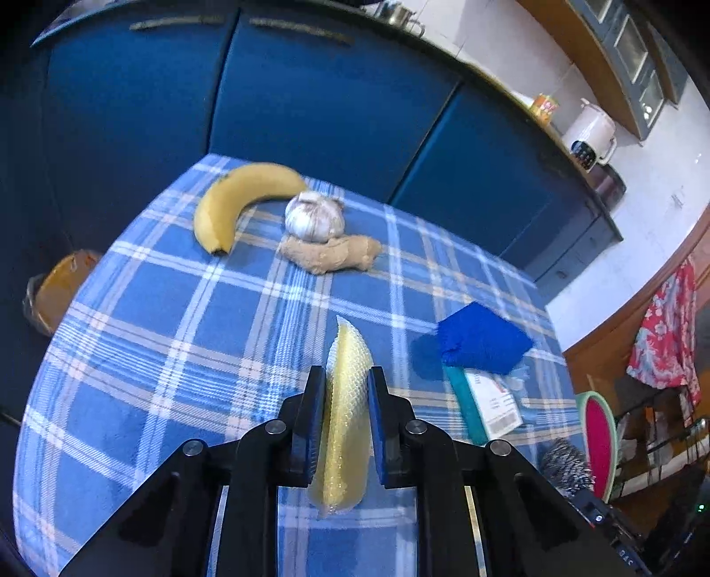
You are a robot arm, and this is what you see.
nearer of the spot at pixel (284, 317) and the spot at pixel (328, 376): spot at pixel (328, 376)
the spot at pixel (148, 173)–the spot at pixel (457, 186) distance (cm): 63.4
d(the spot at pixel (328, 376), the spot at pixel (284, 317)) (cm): 8.5
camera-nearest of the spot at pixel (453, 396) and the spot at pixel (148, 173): spot at pixel (453, 396)
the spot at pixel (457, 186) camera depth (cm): 54.0
